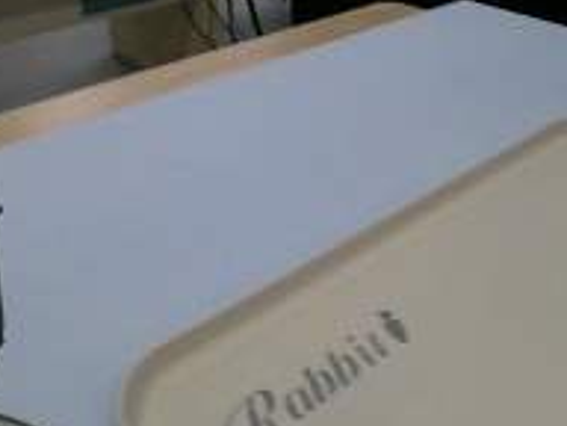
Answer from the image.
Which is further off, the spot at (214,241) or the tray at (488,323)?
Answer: The spot at (214,241).
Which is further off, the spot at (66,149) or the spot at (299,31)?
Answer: The spot at (299,31).
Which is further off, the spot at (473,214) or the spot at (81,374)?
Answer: The spot at (473,214).
